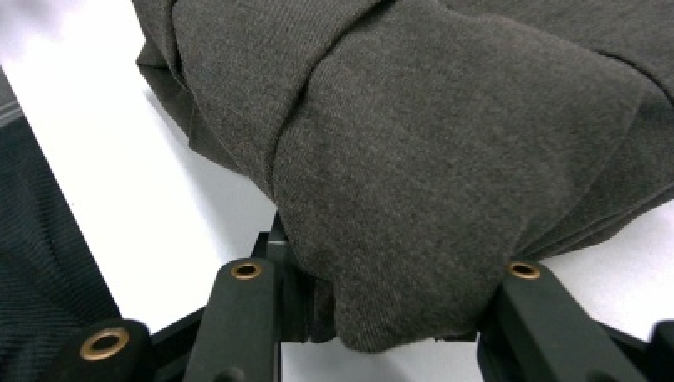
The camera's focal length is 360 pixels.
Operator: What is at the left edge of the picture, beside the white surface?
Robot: Dark ribbed fabric.
Operator: What is the distance between the camera and point (397, 233)?
Robot: 67 mm
Operator: Estimate, in the real 3D scene, the distance from point (25, 324) to the garment at (412, 154).
Robot: 266 mm
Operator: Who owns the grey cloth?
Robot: The photo can't show who owns it, so I can't tell.
Operator: Give the depth of the garment at (412, 154) relative to the camera.
Robot: 68 mm
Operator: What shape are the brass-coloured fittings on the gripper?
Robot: They are round rings with a hole in the middle.
